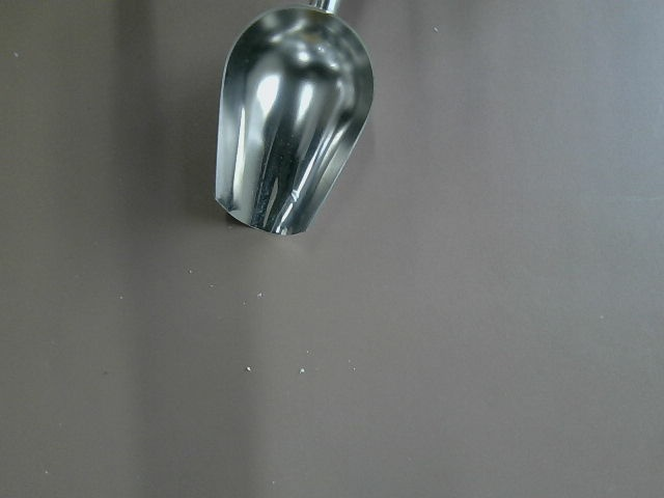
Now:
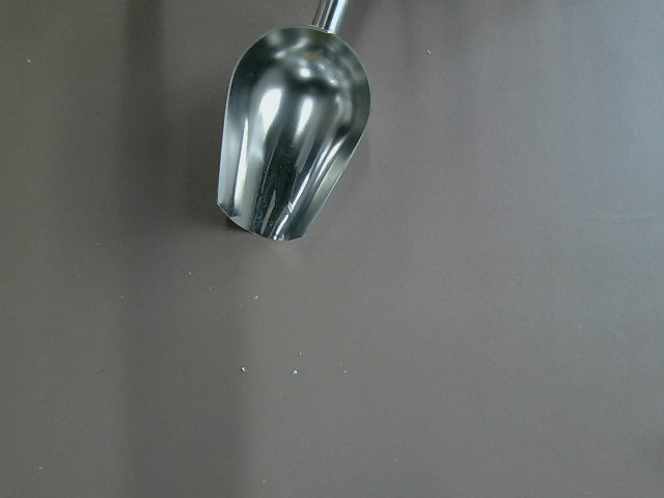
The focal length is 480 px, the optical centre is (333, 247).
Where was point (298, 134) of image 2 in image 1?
[298, 122]
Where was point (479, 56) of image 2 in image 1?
[490, 33]
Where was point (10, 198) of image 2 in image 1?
[4, 198]
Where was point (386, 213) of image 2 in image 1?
[393, 203]
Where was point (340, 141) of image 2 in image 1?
[343, 128]
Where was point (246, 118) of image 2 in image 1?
[243, 107]
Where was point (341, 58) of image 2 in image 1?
[342, 40]
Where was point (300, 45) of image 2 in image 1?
[297, 27]
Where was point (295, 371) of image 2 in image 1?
[302, 370]
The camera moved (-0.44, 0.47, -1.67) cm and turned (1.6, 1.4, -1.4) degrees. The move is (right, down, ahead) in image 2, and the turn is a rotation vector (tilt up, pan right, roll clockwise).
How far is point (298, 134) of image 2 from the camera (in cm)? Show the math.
Same point in image 1: (298, 122)
Lens distortion: small
With the camera's turn undone = (298, 122) rotated by (-1.6, -1.4, 1.4) degrees = (289, 135)
Parallax in x = 289 - 298 = -9 px, too small to triangulate
Depth by eye ≈ 34.3 cm
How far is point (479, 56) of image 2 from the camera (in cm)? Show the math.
Same point in image 1: (490, 33)
Lens distortion: small
With the camera's turn undone = (490, 33) rotated by (-1.6, -1.4, 1.4) degrees = (480, 54)
Parallax in y = 54 - 56 = -2 px, too small to triangulate
Depth by eye ≈ 36.8 cm
